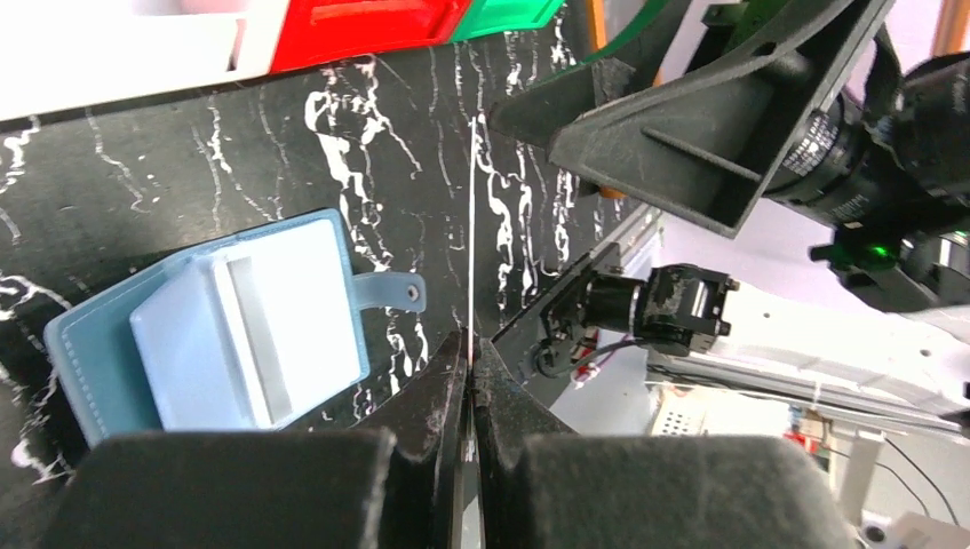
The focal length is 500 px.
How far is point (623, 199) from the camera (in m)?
0.647
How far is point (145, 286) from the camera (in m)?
0.173
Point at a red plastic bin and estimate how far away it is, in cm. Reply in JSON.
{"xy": [334, 29], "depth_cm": 20.5}
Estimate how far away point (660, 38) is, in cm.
23.7
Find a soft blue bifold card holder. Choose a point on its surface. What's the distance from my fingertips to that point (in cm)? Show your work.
Where the fingertips would meet: at (468, 338), depth ≈ 14.9 cm
Soft blue bifold card holder: at (213, 345), depth ≈ 20.2 cm
Forward = object depth - fingertip depth = 20.2 - 14.9 = 5.3 cm
Right of the fingertips ≈ -10.6 cm
Down from the fingertips ≈ 1.0 cm
Total distance = √(forward² + right² + down²) = √(5.3² + (-10.6)² + 1.0²) = 11.9 cm
